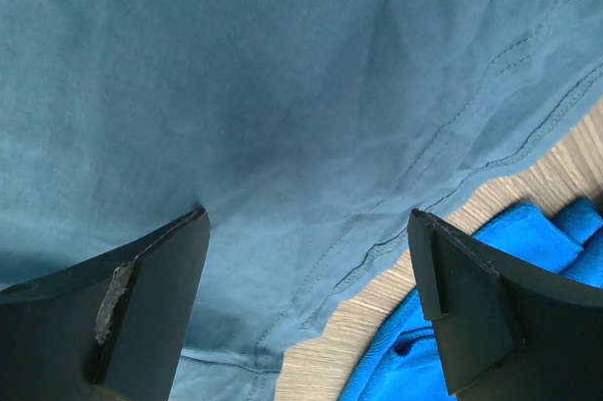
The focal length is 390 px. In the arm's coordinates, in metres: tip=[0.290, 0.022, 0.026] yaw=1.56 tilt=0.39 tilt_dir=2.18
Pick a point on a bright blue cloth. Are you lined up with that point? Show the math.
Bright blue cloth: pixel (397, 377)
Going straight down, the gripper lands at: (297, 199)
Gap right in the picture: about 0.066 m
Gap up in the picture: about -0.173 m
Picture right, in the arm's axes = (cos(yaw), sin(yaw)) = (cos(1.56), sin(1.56)) = (0.011, 1.000)
Picture up, in the arm's axes = (-sin(yaw), cos(yaw)) = (-1.000, 0.011)
Move = gap right * picture right + gap up * picture up = 0.066 * (0.011, 1.000) + (-0.173) * (-1.000, 0.011) = (0.174, 0.064) m
Target = tip + move = (0.290, 0.022) + (0.174, 0.064) = (0.464, 0.086) m
Length of the move = sqrt(0.174^2 + 0.064^2) = 0.185 m
Lined up (within 0.02 m)? 0.185 >= 0.02, so no
